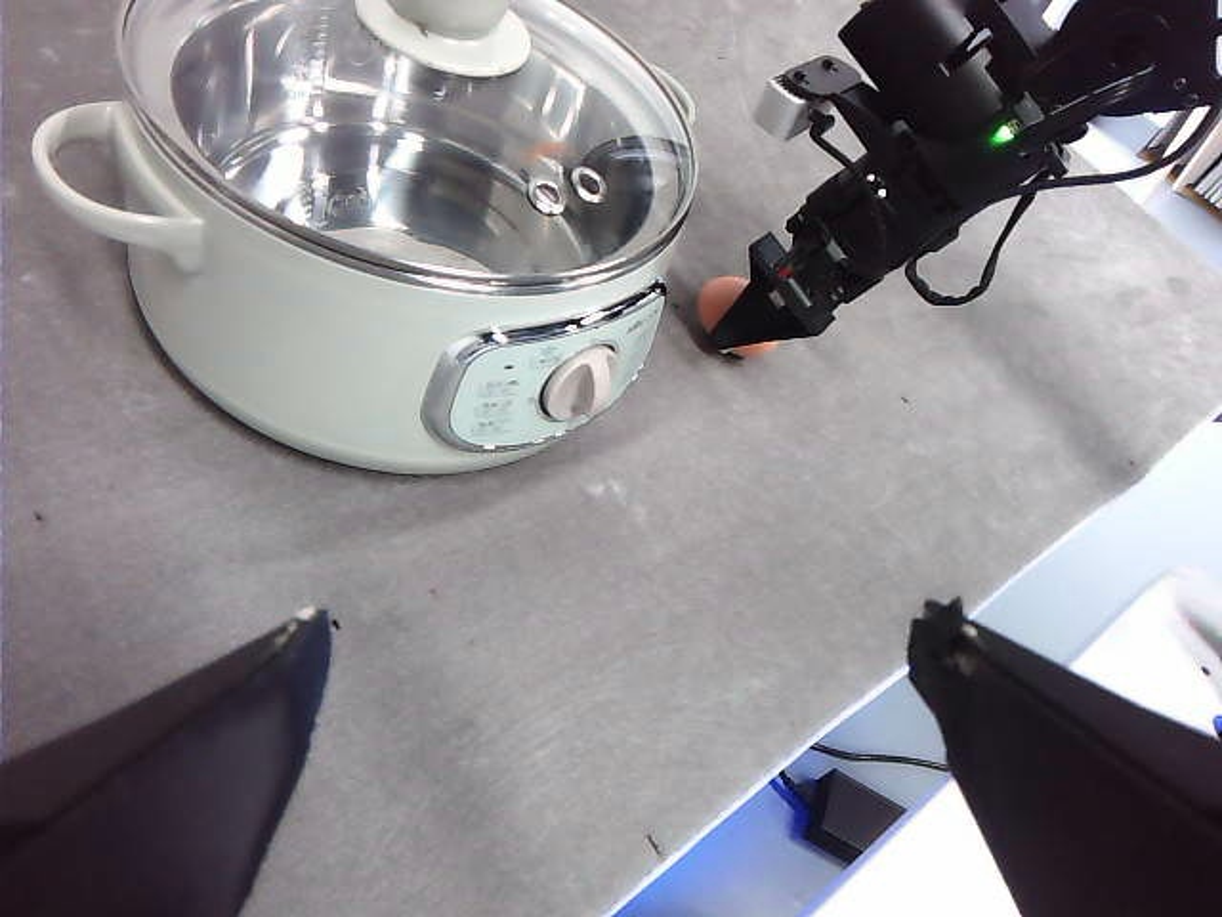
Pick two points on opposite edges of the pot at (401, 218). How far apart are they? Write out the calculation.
Actual span ≈ 21.5 cm
Edge pixels: (109, 236), (676, 236)
Span in the image = 676 − 109 = 567 px
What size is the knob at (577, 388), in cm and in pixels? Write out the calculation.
Actual span ≈ 3.4 cm
Edge pixels: (542, 406), (614, 370)
Span in the image = √((614 − 542)² + (406 − 370)²) = 80 px
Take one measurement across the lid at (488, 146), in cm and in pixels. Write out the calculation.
Actual span ≈ 23.1 cm
Edge pixels: (161, 146), (692, 146)
Span in the image = 692 − 161 = 531 px
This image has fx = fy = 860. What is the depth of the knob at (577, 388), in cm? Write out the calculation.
Depth = focal length × actual span / span in the image = 860 × 3.4 / 80 = 36.5 cm
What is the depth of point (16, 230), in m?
0.427
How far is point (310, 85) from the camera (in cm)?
41.4
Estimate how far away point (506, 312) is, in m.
0.323
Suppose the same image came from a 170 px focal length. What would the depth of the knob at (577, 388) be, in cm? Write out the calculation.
Depth = focal length × actual span / span in the image = 170 × 3.4 / 80 = 7.2 cm
